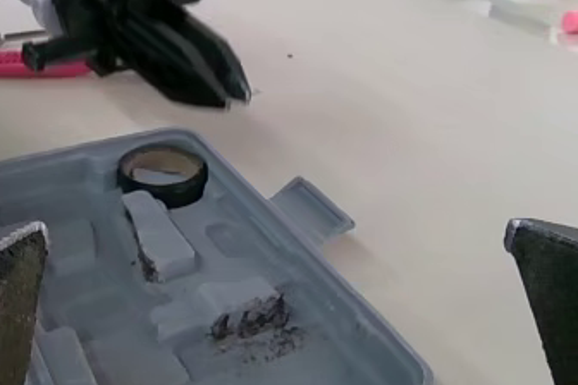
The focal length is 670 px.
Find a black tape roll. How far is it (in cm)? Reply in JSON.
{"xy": [169, 172], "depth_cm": 31.9}
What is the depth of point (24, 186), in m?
0.31
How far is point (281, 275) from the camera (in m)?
0.29
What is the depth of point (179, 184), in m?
0.31
